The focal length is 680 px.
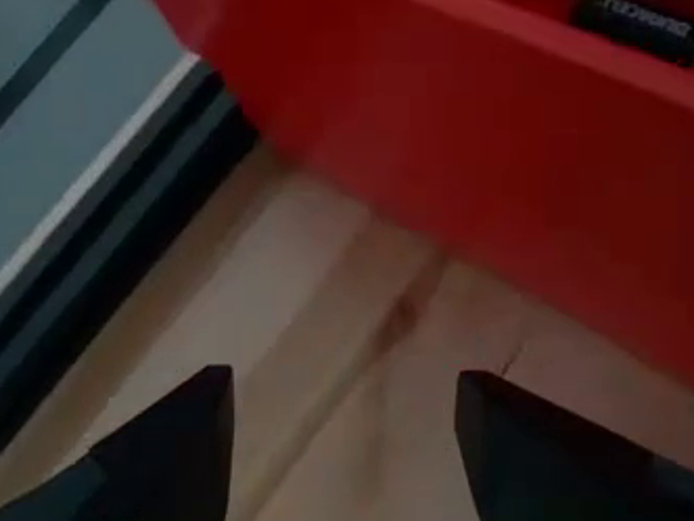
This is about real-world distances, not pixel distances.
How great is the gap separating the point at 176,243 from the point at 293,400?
56 millimetres

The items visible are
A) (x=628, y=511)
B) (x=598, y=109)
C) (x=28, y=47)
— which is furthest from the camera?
(x=28, y=47)

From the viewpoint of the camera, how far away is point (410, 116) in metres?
0.119

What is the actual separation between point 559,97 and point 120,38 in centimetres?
142.8

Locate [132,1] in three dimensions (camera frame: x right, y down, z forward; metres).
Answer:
(-0.450, -0.542, 1.388)

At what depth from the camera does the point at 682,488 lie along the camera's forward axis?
68 mm

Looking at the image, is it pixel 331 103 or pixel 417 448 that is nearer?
pixel 331 103

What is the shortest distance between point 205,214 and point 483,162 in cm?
9.4

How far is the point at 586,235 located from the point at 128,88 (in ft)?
4.330

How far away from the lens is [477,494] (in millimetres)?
98

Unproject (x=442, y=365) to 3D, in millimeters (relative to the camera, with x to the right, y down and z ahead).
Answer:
(22, 25, 163)

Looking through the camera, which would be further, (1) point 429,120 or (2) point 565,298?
(2) point 565,298

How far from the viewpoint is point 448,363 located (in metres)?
0.163

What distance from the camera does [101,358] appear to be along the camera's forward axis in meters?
0.177

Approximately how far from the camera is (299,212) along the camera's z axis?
0.184 m

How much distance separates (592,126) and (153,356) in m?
0.126

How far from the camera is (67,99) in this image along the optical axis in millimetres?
1323

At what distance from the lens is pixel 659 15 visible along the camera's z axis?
16.9cm

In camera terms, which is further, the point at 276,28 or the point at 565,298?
the point at 565,298

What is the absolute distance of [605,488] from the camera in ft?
0.225

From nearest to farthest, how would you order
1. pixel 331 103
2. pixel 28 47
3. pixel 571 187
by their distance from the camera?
pixel 571 187 → pixel 331 103 → pixel 28 47

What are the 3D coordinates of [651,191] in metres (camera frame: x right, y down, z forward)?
(0.040, -0.009, 0.095)

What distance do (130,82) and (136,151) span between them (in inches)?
48.69
